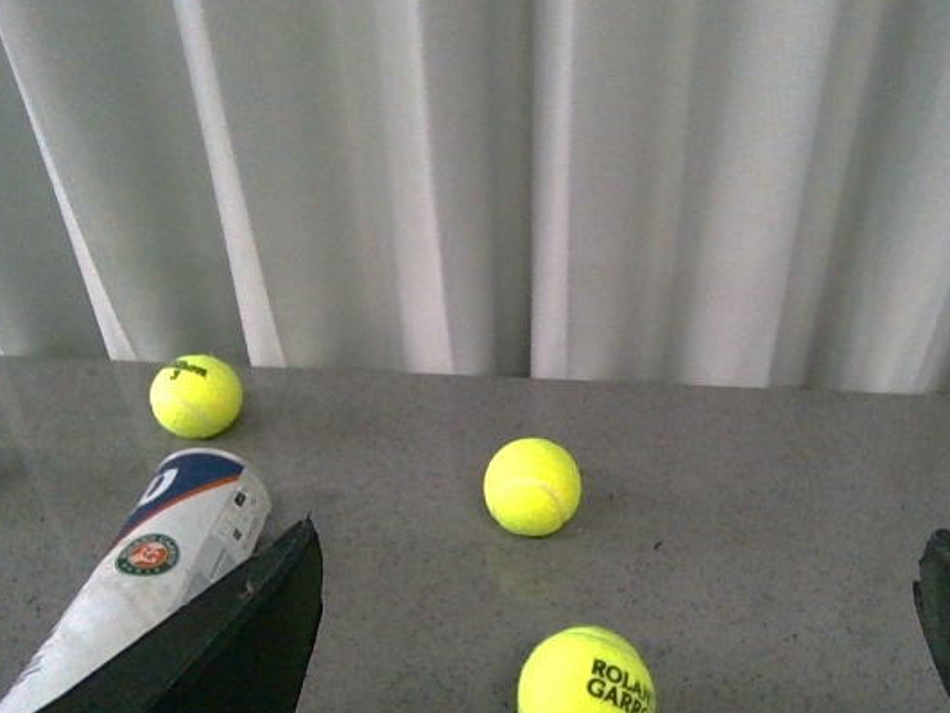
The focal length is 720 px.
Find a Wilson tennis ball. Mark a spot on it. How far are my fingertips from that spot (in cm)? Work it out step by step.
Where the fingertips would meet: at (605, 545), depth: about 10.0 cm
Wilson tennis ball: at (531, 475), depth: about 48.3 cm
Ahead = object depth - fingertip depth = 48.3 - 10.0 = 38.3 cm
Right of the fingertips: about -2.0 cm
Down from the fingertips: about 3.9 cm
Distance = sqrt(ahead^2 + right^2 + down^2) = sqrt(38.3^2 + (-2.0)^2 + 3.9^2) = 38.5 cm
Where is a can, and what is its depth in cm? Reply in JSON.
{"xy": [199, 515], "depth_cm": 41.1}
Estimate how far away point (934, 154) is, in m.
0.597
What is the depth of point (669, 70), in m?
0.578
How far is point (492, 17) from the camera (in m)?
0.565
